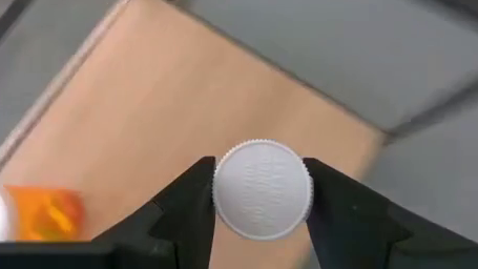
<question>How far away from the fingertips is the white-capped pink bottle at (262, 187)?
Options: 49 mm | 23 mm</question>
<answer>23 mm</answer>
<question>Along the line the hand is pointing, how far ahead of the fingertips does the orange bottle at (37, 212) lie?
Options: 55 mm | 112 mm | 27 mm</question>
<answer>55 mm</answer>
<question>Teleop check: in the wrist view, should I jog up or down to line up with the orange bottle at (37, 212), and how far?
Options: 57 mm up | 57 mm down</question>
<answer>57 mm down</answer>
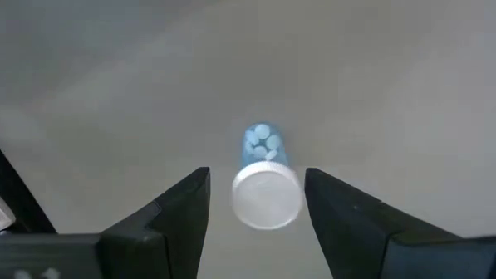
<question>How far away from the fingertips is the white cap at (267, 196)?</question>
<answer>16 mm</answer>
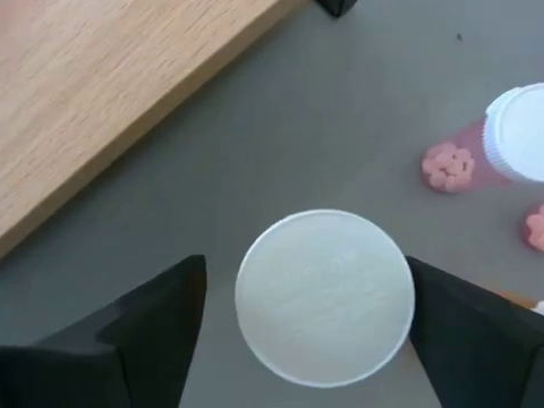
<question>How far away from the fingertips is the pink bottle at (540, 132)?
Options: 151 mm | 75 mm</question>
<answer>75 mm</answer>
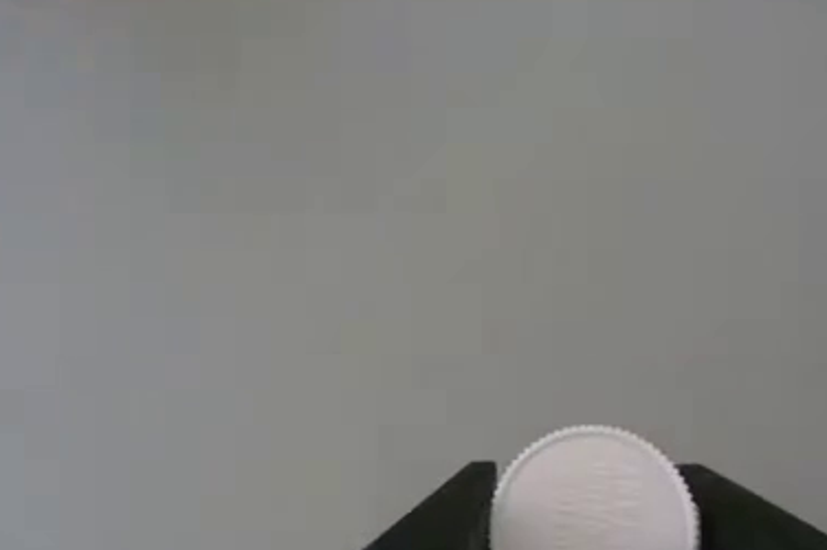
<question>How far away from the fingertips is the white cap at (594, 531)?
Options: 41 mm | 23 mm</question>
<answer>23 mm</answer>
